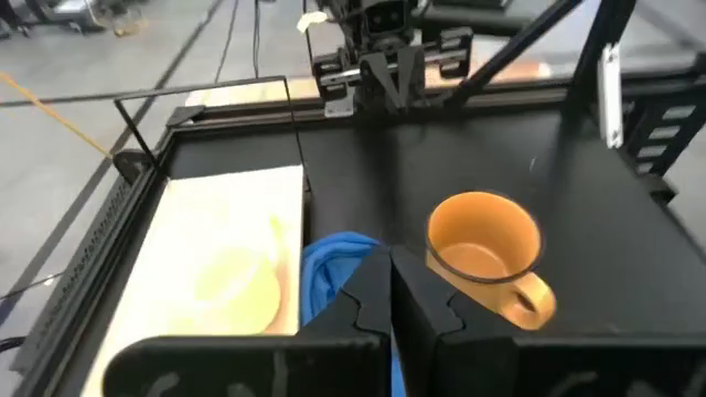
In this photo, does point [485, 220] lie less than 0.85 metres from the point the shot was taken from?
yes
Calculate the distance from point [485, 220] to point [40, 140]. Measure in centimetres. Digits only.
291.9
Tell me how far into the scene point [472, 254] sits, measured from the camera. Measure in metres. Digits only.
0.420
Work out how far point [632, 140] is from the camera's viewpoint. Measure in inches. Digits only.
25.3
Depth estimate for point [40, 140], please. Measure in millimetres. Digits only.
2282
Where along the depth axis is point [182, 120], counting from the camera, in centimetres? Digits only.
67.7
